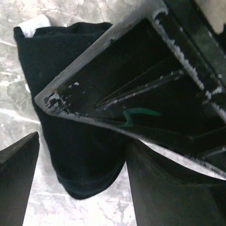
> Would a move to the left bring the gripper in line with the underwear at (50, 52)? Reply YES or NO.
YES
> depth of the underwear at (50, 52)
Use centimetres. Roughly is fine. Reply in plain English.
The range from the camera to the underwear at (50, 52) is 11 centimetres.
